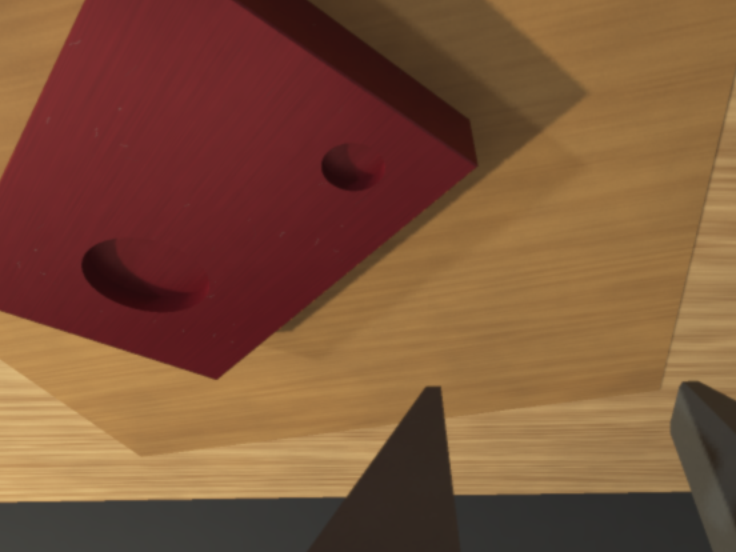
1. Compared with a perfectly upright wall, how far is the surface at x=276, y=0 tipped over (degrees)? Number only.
0
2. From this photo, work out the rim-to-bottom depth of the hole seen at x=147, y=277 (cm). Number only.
0.7
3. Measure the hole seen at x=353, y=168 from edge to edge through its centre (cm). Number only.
1.8
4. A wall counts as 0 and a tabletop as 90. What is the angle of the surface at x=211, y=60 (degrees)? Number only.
90
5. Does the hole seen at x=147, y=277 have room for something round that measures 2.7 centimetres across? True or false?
True
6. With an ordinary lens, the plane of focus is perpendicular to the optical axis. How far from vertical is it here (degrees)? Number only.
38
